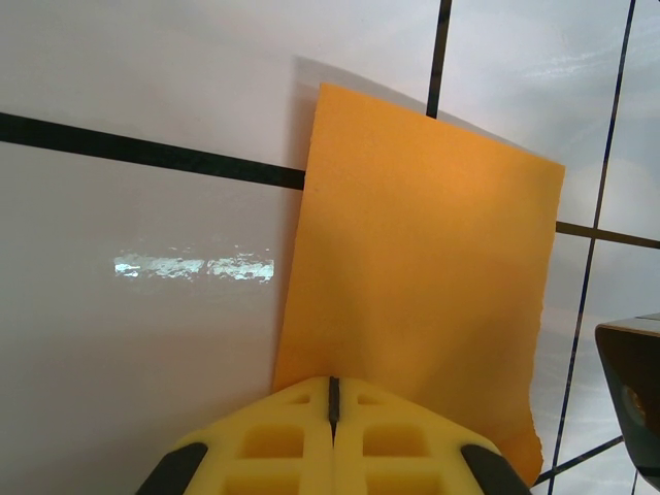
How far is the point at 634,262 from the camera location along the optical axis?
0.614 ft

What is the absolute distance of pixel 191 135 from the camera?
0.236 ft

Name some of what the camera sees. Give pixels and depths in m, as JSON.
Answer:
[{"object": "paper", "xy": [422, 268], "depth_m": 0.104}]

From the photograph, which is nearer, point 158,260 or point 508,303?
point 158,260

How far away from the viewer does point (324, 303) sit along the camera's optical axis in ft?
0.293

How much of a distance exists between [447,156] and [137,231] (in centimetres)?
7.3

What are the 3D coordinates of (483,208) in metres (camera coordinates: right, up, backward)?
(0.043, 0.011, -0.113)

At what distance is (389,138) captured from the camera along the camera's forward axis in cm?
9.2

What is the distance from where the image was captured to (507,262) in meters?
0.124

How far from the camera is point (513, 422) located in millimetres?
141

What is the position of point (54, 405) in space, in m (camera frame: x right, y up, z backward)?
(-0.044, -0.025, -0.066)

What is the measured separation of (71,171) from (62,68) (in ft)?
0.050

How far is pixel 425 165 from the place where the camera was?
0.324 ft

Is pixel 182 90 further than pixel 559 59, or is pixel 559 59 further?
pixel 559 59

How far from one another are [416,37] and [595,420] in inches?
7.32

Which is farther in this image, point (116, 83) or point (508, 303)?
point (508, 303)

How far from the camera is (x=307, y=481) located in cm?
5.6
